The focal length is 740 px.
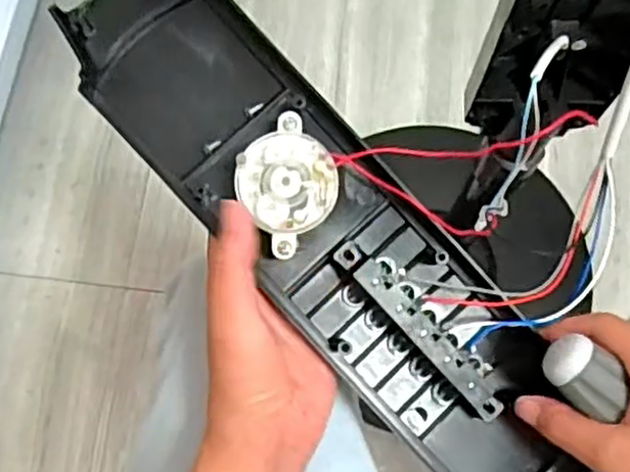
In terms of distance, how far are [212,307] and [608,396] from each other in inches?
7.36

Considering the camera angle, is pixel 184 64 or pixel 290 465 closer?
pixel 290 465

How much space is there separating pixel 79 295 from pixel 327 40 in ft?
1.663

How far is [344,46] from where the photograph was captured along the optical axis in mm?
1096

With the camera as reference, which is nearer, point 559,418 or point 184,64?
point 559,418

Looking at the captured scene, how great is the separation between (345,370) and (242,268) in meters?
0.092

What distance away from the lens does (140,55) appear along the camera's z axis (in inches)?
15.85

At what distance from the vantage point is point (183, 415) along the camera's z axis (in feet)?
1.336

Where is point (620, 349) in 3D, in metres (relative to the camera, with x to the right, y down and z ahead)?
(0.144, 0.054, 0.345)

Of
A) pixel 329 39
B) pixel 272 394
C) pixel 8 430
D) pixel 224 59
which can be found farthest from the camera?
pixel 329 39

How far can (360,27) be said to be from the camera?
111.4 centimetres

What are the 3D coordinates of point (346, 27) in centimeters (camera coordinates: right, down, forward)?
(4.7, -31.3, 111.2)

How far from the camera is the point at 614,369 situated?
33.8cm

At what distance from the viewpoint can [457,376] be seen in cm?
37.3

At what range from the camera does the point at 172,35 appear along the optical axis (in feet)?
1.319

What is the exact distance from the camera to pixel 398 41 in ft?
3.708

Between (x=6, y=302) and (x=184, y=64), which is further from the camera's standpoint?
(x=6, y=302)

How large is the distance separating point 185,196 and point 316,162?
7.6 centimetres

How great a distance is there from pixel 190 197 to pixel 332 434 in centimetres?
15.0

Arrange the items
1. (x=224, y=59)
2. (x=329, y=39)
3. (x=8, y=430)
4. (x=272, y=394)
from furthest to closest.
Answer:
1. (x=329, y=39)
2. (x=8, y=430)
3. (x=224, y=59)
4. (x=272, y=394)

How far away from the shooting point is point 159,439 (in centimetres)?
41.1

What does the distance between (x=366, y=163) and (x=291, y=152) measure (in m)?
0.043

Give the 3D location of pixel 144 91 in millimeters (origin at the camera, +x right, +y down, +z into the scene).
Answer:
(-92, -79, 406)
